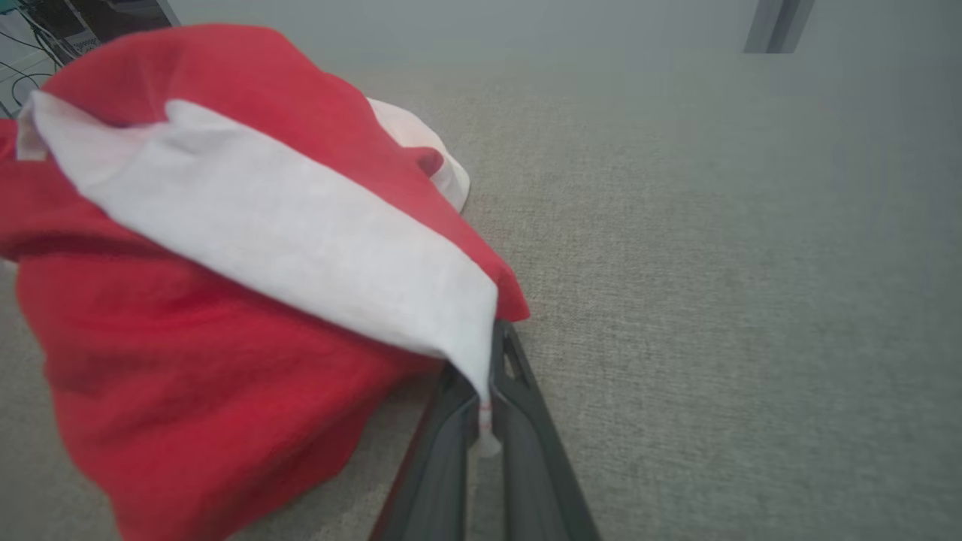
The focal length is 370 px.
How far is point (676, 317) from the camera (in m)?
0.127
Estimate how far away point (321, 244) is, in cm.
8.2
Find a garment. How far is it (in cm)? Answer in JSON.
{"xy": [258, 275], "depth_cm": 7.9}
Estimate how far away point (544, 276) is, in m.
0.145
